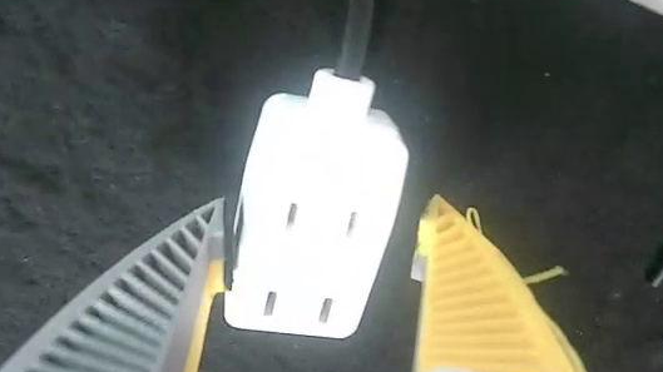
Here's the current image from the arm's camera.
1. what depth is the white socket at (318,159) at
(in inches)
4.3 in.
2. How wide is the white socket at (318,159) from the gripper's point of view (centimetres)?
3.1 cm.
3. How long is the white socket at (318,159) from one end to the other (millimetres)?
55 mm.
